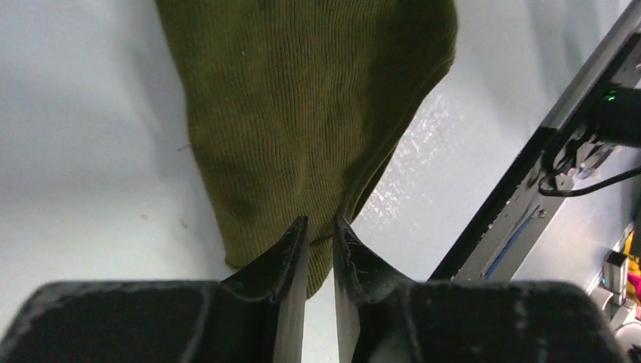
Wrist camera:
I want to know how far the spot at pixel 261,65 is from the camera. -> 13.9 cm
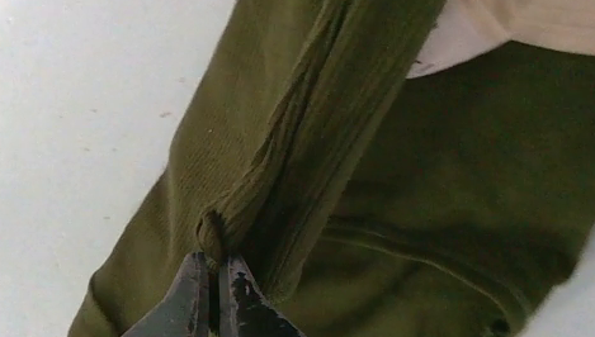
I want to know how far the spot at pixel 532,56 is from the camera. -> 18.6 cm
